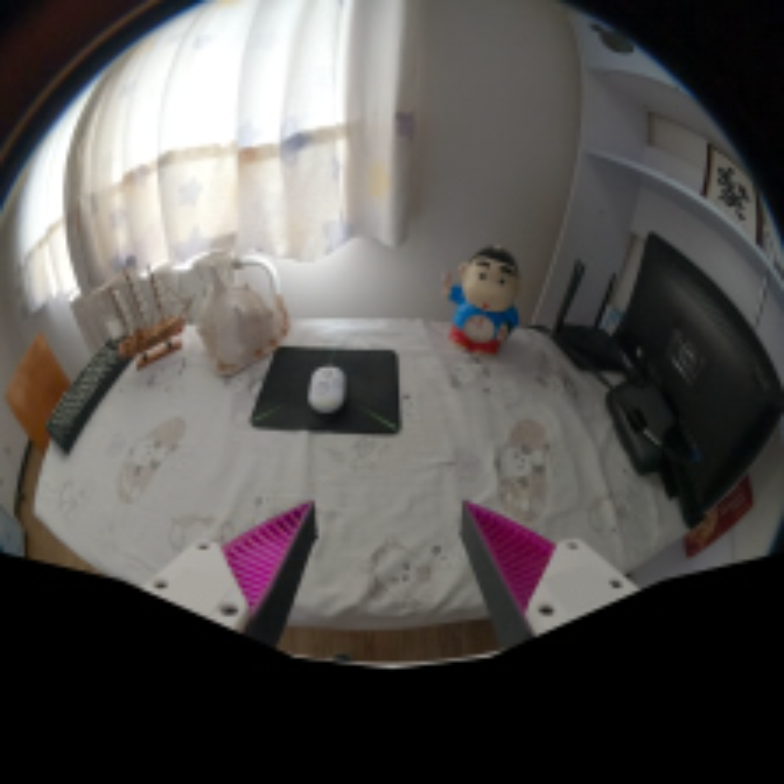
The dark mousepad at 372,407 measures 244mm across.
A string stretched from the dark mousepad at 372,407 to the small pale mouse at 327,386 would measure 85mm.
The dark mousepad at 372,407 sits 520mm from the camera.
